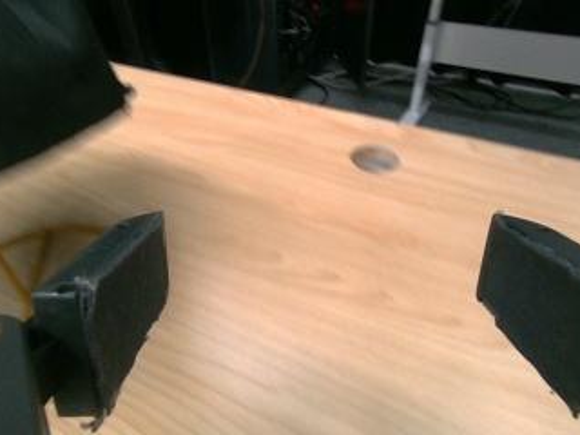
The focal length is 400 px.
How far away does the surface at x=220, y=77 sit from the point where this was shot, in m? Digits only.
1.63

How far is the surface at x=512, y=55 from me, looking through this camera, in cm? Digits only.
147

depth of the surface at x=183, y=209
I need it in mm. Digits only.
354

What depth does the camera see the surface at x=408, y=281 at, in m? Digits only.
0.29

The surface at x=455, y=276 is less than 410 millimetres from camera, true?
yes

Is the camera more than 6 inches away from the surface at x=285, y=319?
yes

